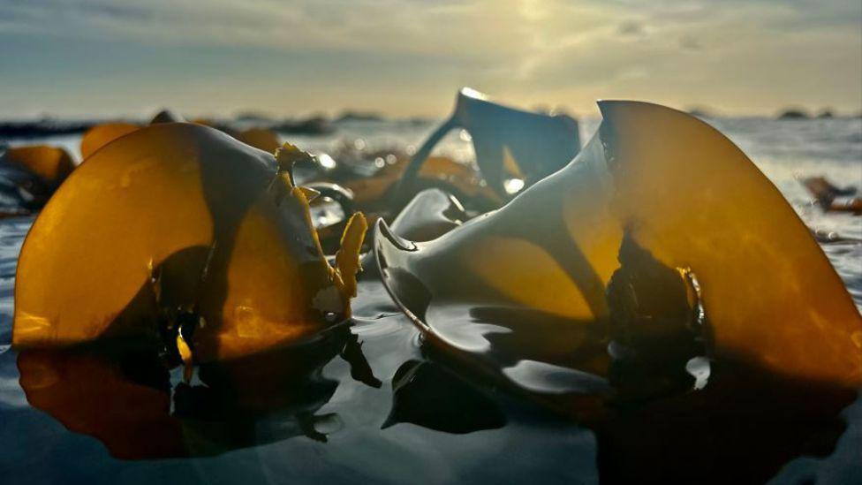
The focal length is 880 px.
Give me the range from the camera to the floating seaweed at column 179, row 250. Use m.
Answer:
Around 0.513 m.
